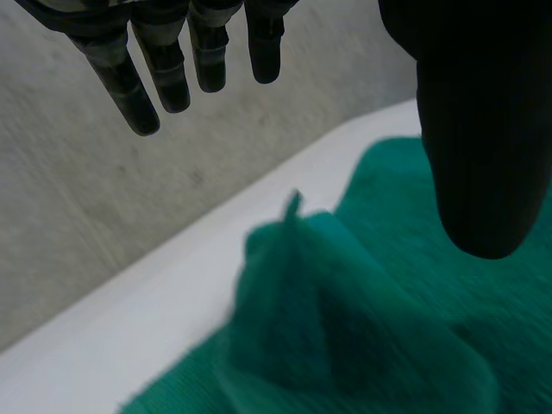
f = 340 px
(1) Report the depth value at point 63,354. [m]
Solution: ~0.376 m.
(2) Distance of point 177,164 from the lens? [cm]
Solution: ~64.6 cm.
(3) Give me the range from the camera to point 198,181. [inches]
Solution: ~26.4 in.
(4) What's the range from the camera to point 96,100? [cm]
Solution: ~57.1 cm.
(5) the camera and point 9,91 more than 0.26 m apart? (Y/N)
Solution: Y.
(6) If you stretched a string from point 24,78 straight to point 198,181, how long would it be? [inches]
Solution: ~12.4 in.
